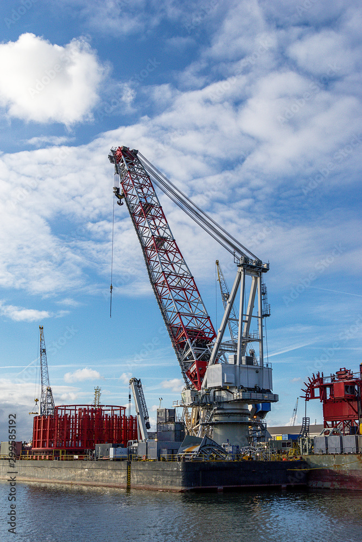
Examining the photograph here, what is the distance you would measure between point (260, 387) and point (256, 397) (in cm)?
209

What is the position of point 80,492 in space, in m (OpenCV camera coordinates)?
(-10.88, 23.95, 53.94)

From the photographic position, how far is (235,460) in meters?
51.7

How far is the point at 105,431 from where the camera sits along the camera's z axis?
78812 mm

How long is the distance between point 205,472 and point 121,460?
614 inches

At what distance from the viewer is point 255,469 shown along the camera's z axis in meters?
50.9

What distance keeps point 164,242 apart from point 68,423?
3167 cm

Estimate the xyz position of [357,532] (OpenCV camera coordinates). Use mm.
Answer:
(11163, 16573, 31672)

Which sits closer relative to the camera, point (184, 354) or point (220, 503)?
point (220, 503)

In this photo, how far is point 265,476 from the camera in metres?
51.3

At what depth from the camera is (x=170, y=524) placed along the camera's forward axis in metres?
34.6

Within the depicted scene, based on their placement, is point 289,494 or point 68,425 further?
point 68,425

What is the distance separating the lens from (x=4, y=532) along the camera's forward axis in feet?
112

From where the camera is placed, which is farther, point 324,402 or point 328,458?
point 324,402

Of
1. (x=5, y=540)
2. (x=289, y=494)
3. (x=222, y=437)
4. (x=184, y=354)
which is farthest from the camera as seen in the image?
(x=184, y=354)

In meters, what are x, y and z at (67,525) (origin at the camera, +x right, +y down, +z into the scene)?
(-8.16, 18.25, 35.84)

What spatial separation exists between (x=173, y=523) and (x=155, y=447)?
21.5 meters

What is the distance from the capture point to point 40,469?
7188 centimetres

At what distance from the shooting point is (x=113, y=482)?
184 ft

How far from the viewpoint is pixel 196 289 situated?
74.8 metres

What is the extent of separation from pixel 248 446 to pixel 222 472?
27.6 ft

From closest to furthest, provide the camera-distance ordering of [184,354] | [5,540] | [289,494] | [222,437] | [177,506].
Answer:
1. [5,540]
2. [177,506]
3. [289,494]
4. [222,437]
5. [184,354]

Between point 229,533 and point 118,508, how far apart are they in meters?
13.0
